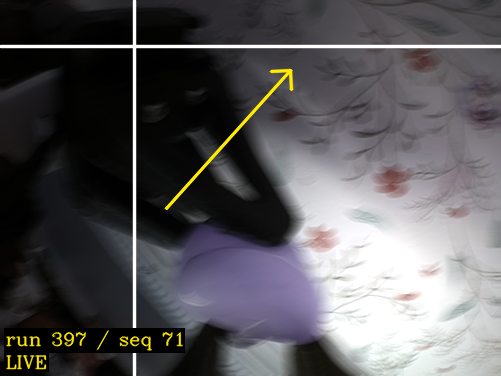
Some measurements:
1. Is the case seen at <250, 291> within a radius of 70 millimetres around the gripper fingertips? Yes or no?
yes
